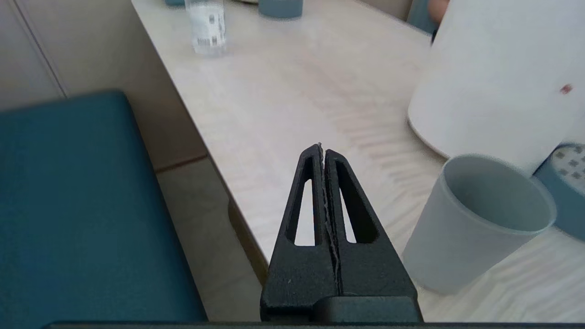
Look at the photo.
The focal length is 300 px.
Q: Kindly provide the distance between the cup at x=475, y=224 and the surface at x=121, y=85. No need to be exact.
A: 121 centimetres.
Q: Depth of the cup at x=475, y=224 from the viewer? No need to be exact.
A: 21 centimetres.
Q: I want the one farther from the camera, the surface at x=313, y=92 or the surface at x=113, y=74.
A: The surface at x=113, y=74.
Q: What distance separates the surface at x=218, y=272 from the camera? No need to be exact.
A: 104 centimetres.
Q: closer to camera: the surface at x=505, y=100 or the surface at x=123, y=182?
A: The surface at x=505, y=100.
Q: Compute the depth of the surface at x=479, y=314 in camera coordinates. No need to be exact.
A: 27 centimetres.
